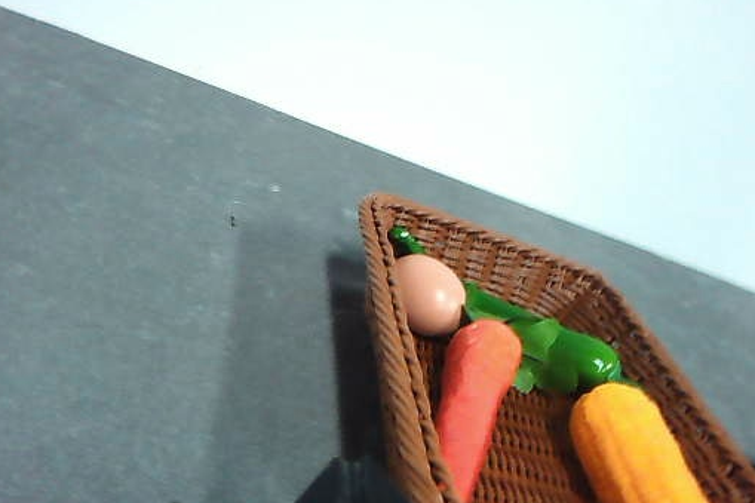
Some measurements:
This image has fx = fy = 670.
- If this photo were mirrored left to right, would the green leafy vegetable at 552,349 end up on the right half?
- no
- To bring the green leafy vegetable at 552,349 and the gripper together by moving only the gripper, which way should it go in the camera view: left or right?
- right
